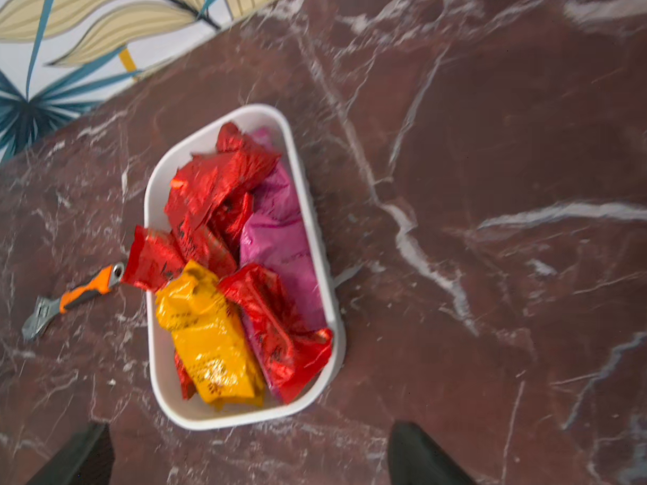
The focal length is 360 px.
From the viewpoint of this photo, the spot at (584, 42) is 31.2 centimeters away.
The distance separating the spot at (51, 176) and the spot at (59, 108) is roughly 12.1 centimeters.
In this photo, of the spot at (99, 367) and the spot at (59, 108), the one closer to the camera is the spot at (99, 367).
